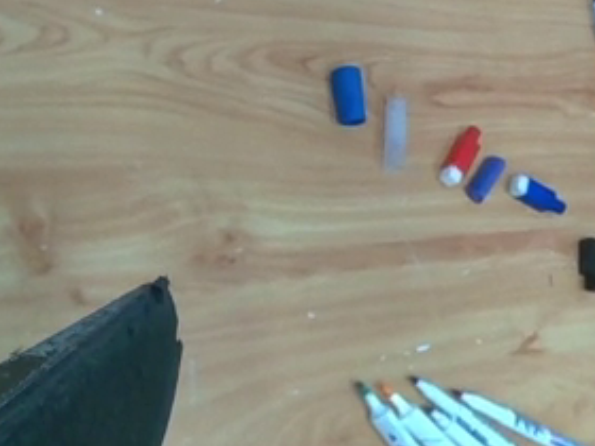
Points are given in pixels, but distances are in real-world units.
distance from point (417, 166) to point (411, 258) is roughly 5.5 centimetres
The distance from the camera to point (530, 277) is 55.4 centimetres.
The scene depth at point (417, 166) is 53.3 centimetres.
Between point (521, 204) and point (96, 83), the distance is 26.1 centimetres.
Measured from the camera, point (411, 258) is 51.8 centimetres away.
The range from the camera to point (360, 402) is 48.7 centimetres.
